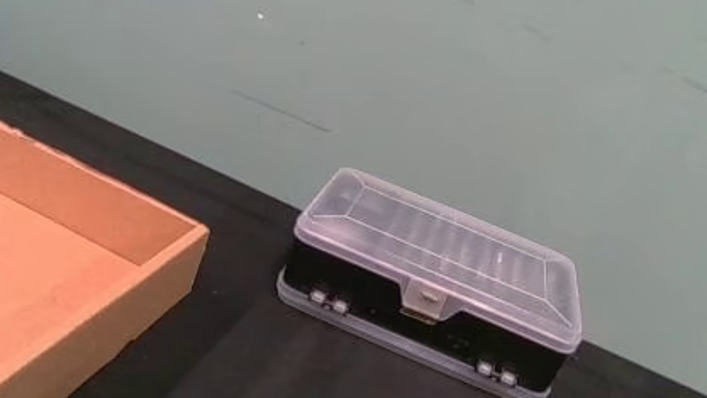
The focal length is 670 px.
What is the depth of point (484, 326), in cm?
33.3
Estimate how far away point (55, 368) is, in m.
0.237
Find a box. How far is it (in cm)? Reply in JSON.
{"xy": [468, 298], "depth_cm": 33.0}
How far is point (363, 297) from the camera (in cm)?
34.1
